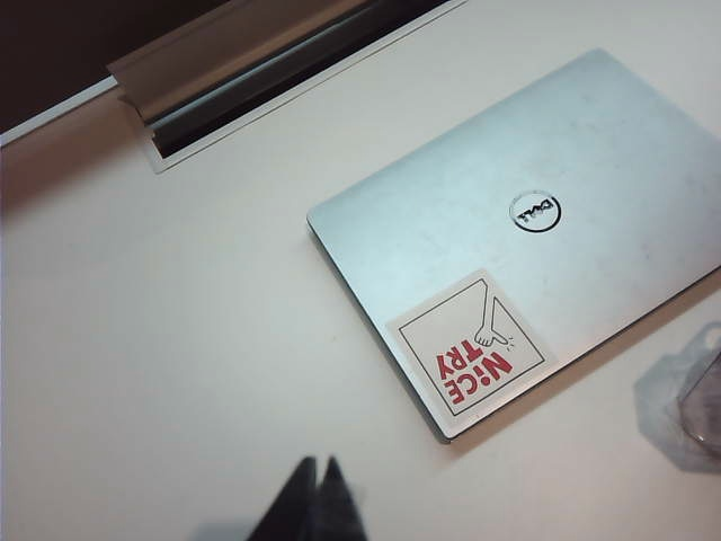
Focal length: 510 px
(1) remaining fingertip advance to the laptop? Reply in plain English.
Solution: Measured along the approach axis, the fingertips are short of the laptop by 12.5 inches.
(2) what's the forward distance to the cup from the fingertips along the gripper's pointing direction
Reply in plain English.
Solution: Only counting the approach direction, the cup is forward of the fingertip plane by 8.1 inches.
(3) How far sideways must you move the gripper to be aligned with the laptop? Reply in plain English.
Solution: Relative to the jaws, the side-to-side position of the laptop is 5.3 inches right.
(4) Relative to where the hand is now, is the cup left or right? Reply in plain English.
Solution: The lateral correction needed for the cup is to the right.
